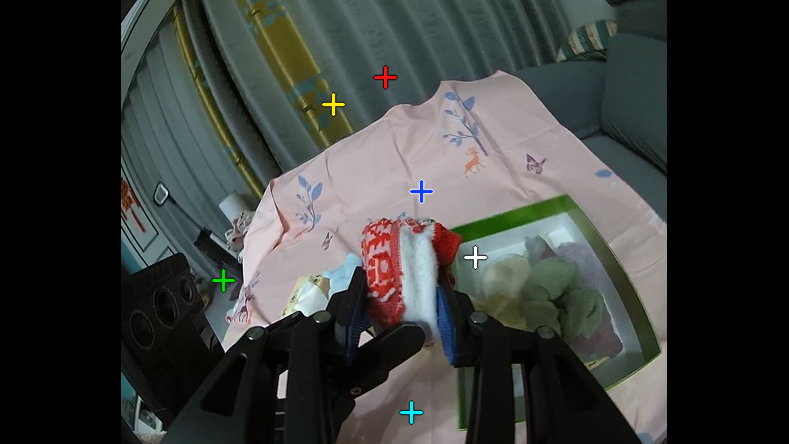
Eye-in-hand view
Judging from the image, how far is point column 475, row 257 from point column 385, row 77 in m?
A string stretched from point column 475, row 257 to point column 385, row 77 would measure 0.942 meters.
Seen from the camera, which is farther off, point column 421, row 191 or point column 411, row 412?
As for point column 421, row 191 and point column 411, row 412, the farther away is point column 421, row 191.
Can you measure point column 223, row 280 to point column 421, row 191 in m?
The distance of point column 223, row 280 from point column 421, row 191 is about 2.279 meters.
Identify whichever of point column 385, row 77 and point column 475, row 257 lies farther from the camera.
Of the two, point column 385, row 77 and point column 475, row 257, the farther is point column 385, row 77.
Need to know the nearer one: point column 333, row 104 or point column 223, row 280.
Of point column 333, row 104 and point column 223, row 280, the lower depth value goes to point column 333, row 104.
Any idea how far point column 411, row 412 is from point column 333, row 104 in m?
Point column 411, row 412 and point column 333, row 104 sit about 1.207 meters from each other.
